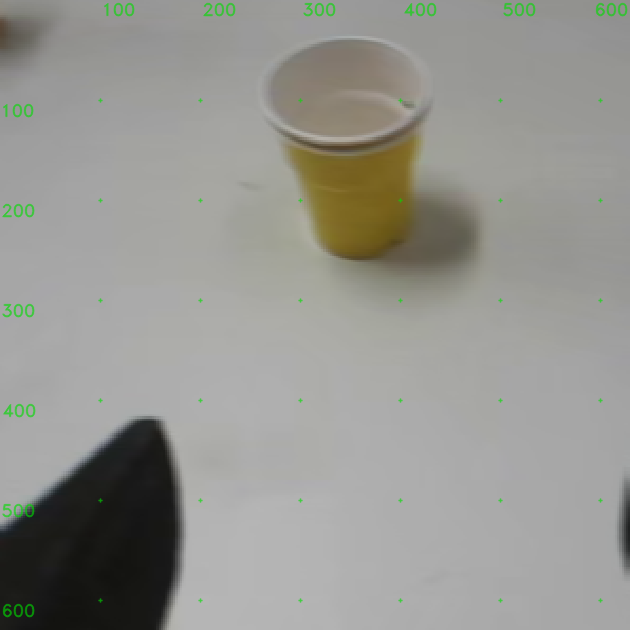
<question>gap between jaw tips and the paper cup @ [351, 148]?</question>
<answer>9.7 in</answer>
